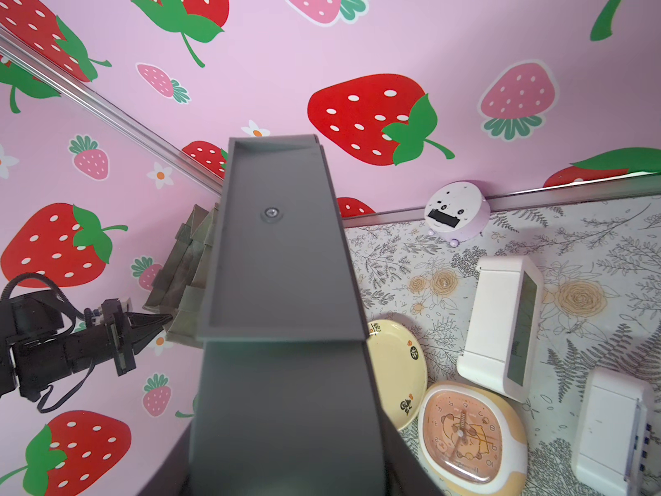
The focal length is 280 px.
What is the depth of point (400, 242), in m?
0.522
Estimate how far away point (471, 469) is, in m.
0.289
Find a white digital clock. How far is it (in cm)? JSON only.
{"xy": [495, 358], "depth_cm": 28.0}
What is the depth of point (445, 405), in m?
0.330
